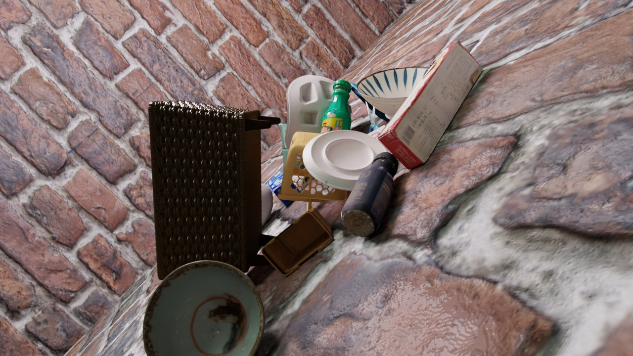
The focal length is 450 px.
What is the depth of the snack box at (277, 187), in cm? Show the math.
Edge pixels: (270, 178), (292, 202)
Actual span ≈ 9.2 cm
Span in the image = sqrt((292 - 270)^2 + (202 - 178)^2) = 33 px
Depth = focal length * actual span / span in the image = 450 * 9.2 / 33 = 125.5 cm
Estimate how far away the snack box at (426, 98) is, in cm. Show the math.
Edge pixels: (472, 55), (396, 157)
Actual span ≈ 21.2 cm
Span in the image = sqrt((472 - 396)^2 + (157 - 55)^2) = 127 px
Depth = focal length * actual span / span in the image = 450 * 21.2 / 127 = 75.1 cm
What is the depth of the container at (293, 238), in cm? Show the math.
Edge pixels: (271, 265), (326, 221)
Actual span ≈ 11.7 cm
Span in the image = sqrt((326 - 271)^2 + (265 - 221)^2) = 70 px
Depth = focal length * actual span / span in the image = 450 * 11.7 / 70 = 75.2 cm
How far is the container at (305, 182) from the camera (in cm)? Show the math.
Edge pixels: (311, 132), (311, 211)
Actual span ≈ 15.4 cm
Span in the image = 211 - 132 = 79 px
Depth = focal length * actual span / span in the image = 450 * 15.4 / 79 = 87.7 cm
